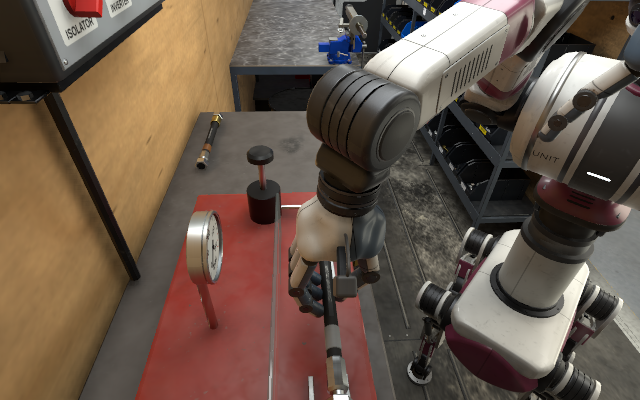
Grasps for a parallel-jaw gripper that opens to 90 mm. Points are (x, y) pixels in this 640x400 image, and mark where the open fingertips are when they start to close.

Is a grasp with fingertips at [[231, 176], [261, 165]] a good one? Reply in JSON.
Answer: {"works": false, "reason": "finger_hits_object"}

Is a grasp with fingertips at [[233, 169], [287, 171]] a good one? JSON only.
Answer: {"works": true}

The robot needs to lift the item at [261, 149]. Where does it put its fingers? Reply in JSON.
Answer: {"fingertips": [[241, 169], [280, 166]]}

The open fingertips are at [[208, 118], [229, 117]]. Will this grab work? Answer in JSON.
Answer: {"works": false, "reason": "slips"}

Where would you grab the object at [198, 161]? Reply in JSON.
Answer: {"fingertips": [[199, 143], [222, 142]]}

